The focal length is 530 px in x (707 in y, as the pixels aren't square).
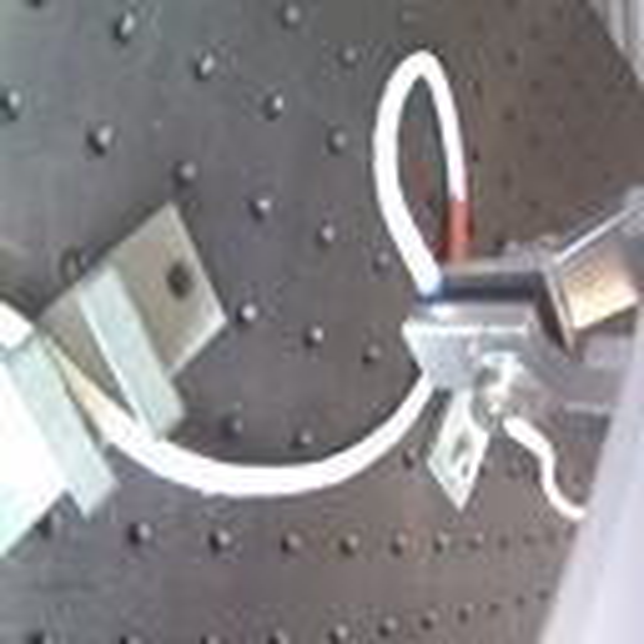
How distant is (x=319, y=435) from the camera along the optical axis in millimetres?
166

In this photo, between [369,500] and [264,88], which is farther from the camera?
[369,500]

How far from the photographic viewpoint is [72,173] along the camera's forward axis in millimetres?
121

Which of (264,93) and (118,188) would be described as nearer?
(118,188)

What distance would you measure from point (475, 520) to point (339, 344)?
96 millimetres

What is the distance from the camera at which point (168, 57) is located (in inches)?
5.36

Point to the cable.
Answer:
(379, 138)

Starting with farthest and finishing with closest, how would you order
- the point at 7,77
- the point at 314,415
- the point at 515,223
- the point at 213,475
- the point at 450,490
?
the point at 515,223 → the point at 450,490 → the point at 314,415 → the point at 213,475 → the point at 7,77

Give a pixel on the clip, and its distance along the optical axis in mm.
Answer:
[113, 339], 102 mm

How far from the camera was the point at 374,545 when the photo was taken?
0.18 metres

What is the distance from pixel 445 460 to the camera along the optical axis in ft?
0.65

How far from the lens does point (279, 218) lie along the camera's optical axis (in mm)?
158

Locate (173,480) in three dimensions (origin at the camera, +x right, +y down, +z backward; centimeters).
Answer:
(-3.9, 3.2, -13.6)

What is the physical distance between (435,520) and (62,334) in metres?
0.15

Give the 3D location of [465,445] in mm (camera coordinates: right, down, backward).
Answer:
(60, 38, -207)

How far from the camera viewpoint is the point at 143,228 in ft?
0.42

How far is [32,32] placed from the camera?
0.371ft

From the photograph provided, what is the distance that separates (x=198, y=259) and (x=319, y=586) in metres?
0.09

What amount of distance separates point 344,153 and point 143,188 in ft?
0.23
